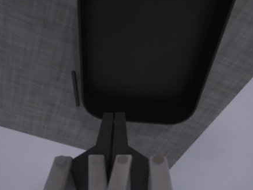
In this image, the depth of the tray @ (150, 31) is roughly 0.225 metres.
The image puts pixel (76, 58) at a depth of 0.246 metres.
In this image, the depth of pixel (110, 182) is roughly 0.086 metres.
The estimated depth of pixel (150, 26) from the camera is 0.222 metres.
Measured from the camera, pixel (0, 28) is 0.229 metres away.
Pixel (137, 68) lies at roughly 0.248 metres from the camera.
Pixel (163, 61) lies at a distance from pixel (76, 58) of about 0.091 metres.
